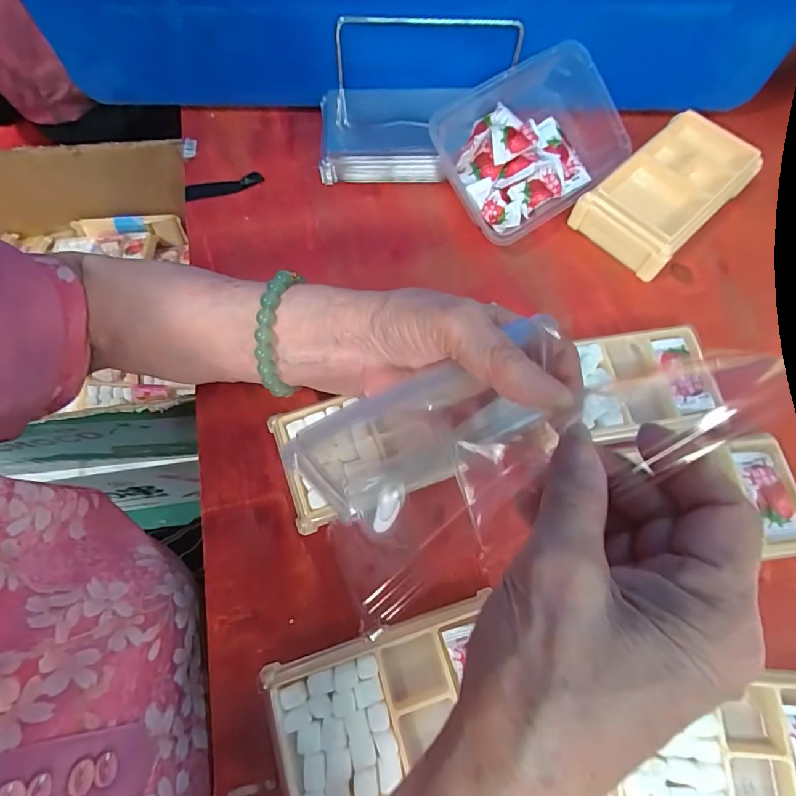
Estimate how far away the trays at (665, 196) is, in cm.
36.5
